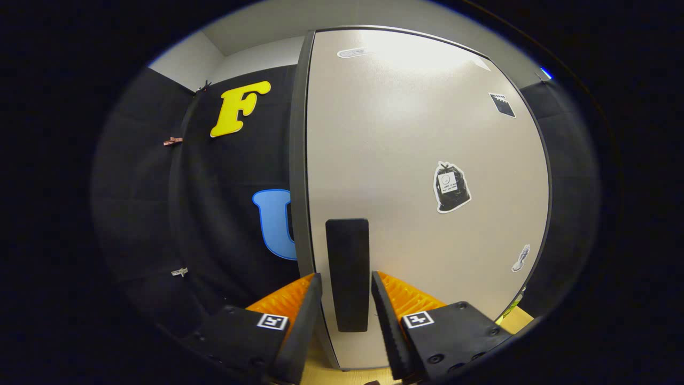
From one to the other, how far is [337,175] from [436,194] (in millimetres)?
92

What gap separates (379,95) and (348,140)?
0.07 metres

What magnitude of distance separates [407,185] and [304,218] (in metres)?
0.09

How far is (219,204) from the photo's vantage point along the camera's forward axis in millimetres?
520

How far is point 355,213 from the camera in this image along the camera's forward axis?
0.15m

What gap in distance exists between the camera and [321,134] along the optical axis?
14.6cm

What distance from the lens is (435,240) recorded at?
148 millimetres

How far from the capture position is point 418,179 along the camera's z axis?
0.14 meters

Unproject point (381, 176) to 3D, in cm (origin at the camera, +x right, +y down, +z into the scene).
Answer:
(3.0, -2.2, 14.5)

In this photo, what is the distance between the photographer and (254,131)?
1.747ft

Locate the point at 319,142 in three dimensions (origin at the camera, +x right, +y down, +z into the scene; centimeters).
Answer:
(-2.4, -5.8, 14.6)

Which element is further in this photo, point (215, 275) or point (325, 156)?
point (215, 275)

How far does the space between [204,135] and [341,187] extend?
760 millimetres

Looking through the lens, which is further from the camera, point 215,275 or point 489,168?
point 215,275

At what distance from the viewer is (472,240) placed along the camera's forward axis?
0.15 m

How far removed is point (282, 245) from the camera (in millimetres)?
527

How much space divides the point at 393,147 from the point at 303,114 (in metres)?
0.09

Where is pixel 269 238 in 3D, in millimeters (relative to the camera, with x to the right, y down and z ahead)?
(-255, 148, 525)

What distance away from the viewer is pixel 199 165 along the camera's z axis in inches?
19.93

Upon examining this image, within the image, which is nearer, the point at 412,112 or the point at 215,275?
the point at 412,112

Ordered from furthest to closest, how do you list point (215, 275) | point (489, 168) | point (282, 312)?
point (215, 275), point (489, 168), point (282, 312)

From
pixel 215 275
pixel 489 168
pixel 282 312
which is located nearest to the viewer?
pixel 282 312

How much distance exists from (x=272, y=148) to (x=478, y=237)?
610 millimetres
